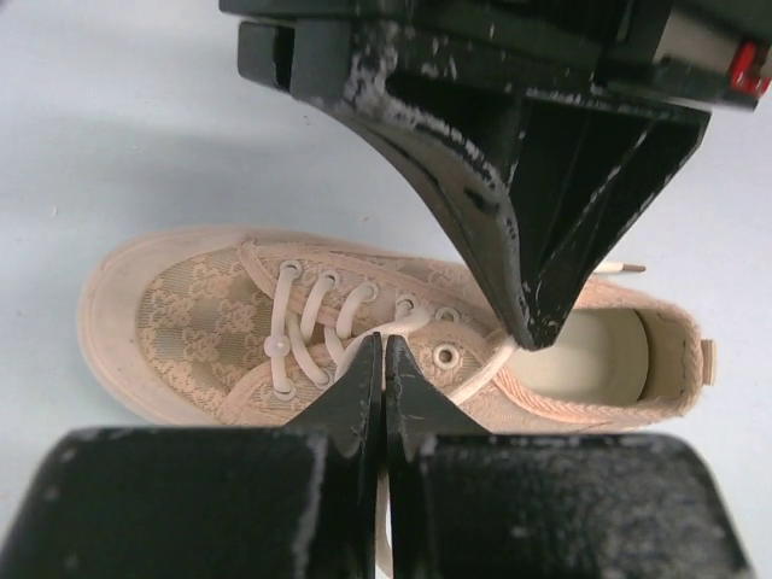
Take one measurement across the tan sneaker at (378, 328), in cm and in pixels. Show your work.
Actual size ≈ 22.2 cm
Opposite edges: (78, 322), (698, 336)
Size in the image = √((698 − 78)² + (336 − 322)²) = 620 px
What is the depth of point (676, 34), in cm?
7.8
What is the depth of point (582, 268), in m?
0.14
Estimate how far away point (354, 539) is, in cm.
6.1
